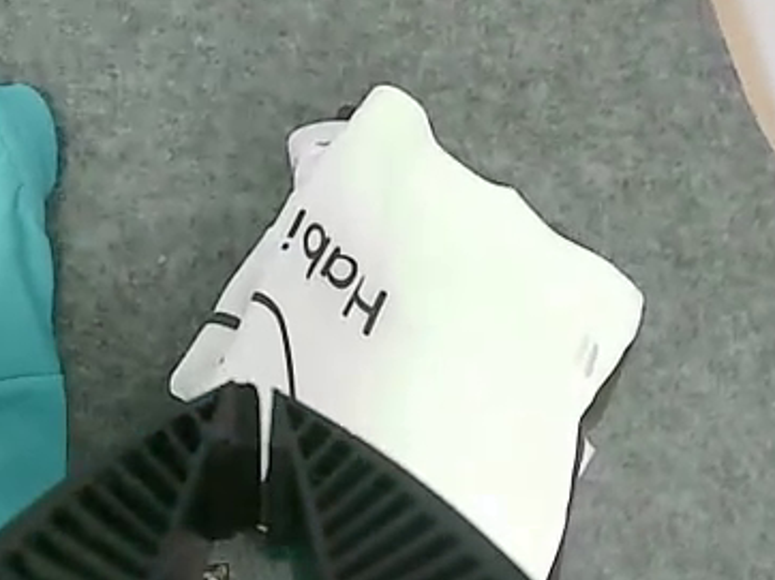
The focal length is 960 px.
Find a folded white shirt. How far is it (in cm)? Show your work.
Pixel: (454, 319)
Edge pixels: (266, 232), (594, 403)
Apparent size = sqrt((594 - 266)**2 + (403 - 232)**2) = 370 px
Actual size ~ 13.9 cm
Depth = focal length * actual size / apparent size = 960 * 13.9 / 370 = 36.1 cm
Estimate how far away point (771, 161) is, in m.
0.499
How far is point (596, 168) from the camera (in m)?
0.459
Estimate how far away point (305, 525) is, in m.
0.107
